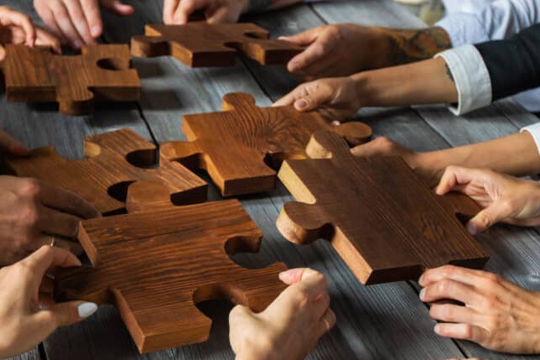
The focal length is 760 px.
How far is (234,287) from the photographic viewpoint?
1053 millimetres

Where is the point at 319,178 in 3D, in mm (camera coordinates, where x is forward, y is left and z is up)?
(1235, -81, 3)

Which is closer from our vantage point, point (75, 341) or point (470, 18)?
point (75, 341)

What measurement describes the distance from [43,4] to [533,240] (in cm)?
122

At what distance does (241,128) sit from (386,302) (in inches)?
17.4

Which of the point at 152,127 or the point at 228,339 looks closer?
the point at 228,339

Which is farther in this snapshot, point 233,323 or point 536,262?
point 536,262

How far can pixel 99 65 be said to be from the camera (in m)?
1.61

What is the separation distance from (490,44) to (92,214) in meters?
1.04

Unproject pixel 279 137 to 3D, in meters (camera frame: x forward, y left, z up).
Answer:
(1.41, -0.02, 0.08)

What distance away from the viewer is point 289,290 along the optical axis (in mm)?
1034

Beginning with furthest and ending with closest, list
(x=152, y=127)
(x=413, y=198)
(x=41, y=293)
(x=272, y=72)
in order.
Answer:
1. (x=272, y=72)
2. (x=152, y=127)
3. (x=413, y=198)
4. (x=41, y=293)

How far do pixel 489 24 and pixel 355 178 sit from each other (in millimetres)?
940

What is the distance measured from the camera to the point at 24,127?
1.45 metres

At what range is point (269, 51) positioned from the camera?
5.44 feet

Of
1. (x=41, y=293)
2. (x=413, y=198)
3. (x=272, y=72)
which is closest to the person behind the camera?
(x=41, y=293)

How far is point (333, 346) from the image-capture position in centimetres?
106

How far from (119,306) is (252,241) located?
0.78 ft

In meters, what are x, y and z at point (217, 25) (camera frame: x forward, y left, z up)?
(1.77, 0.12, 0.36)

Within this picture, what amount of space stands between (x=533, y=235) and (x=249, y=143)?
1.76 ft

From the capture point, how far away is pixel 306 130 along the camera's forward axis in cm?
144

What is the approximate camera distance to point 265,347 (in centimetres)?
96

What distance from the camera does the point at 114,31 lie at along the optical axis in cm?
185
